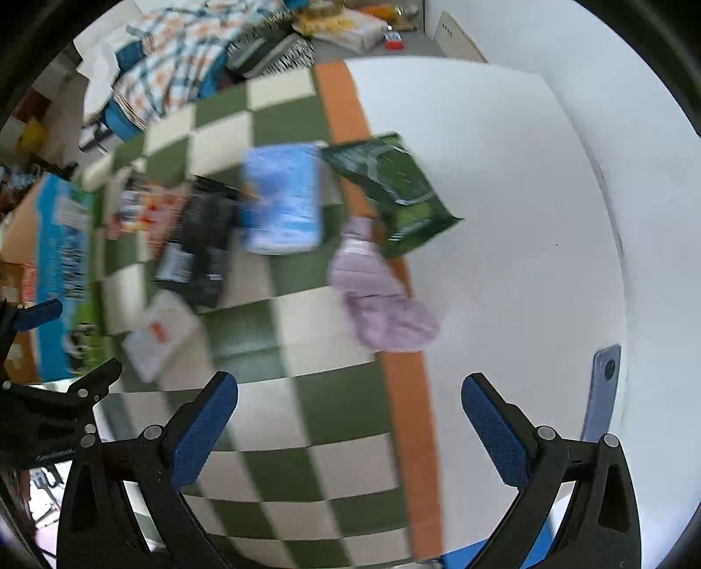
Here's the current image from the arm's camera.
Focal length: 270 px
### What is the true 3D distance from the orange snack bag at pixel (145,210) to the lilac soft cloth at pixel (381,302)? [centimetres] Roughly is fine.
25 centimetres.

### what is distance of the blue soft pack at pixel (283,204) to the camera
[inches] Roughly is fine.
8 inches.

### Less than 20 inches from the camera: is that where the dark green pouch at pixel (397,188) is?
Yes.

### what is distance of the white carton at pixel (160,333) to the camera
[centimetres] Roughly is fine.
24 centimetres.

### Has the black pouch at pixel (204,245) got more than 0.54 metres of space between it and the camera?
No.

